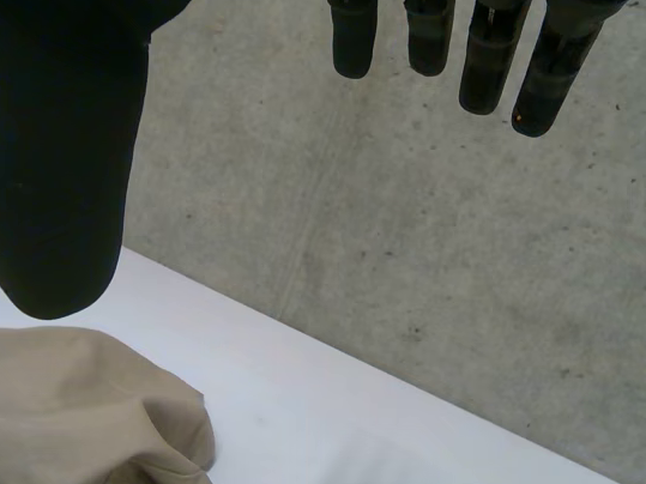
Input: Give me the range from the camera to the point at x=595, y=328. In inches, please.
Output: Around 23.5 inches
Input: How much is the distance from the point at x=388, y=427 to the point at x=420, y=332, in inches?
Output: Around 6.7 inches
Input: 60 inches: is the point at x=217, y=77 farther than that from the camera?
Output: No
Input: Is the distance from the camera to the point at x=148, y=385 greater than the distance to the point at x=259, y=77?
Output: No
